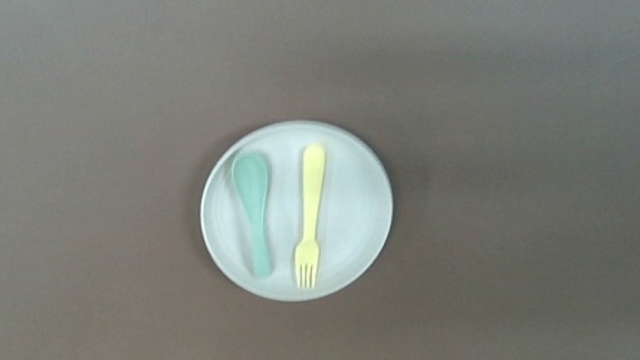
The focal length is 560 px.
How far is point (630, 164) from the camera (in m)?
0.588
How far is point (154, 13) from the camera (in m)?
0.523
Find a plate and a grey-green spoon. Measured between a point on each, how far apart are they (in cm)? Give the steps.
Plate: pixel (357, 203), depth: about 59.5 cm
Grey-green spoon: pixel (249, 170), depth: about 57.5 cm
Gap across the image: about 12.0 cm
Depth gap = 59.5 - 57.5 = 2.0 cm
Distance = sqrt(gap across the image^2 + depth gap^2) = sqrt(12.0^2 + 2.0^2) = 12.2 cm
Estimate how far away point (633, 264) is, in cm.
63.3
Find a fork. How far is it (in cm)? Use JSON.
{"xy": [312, 159], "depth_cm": 57.1}
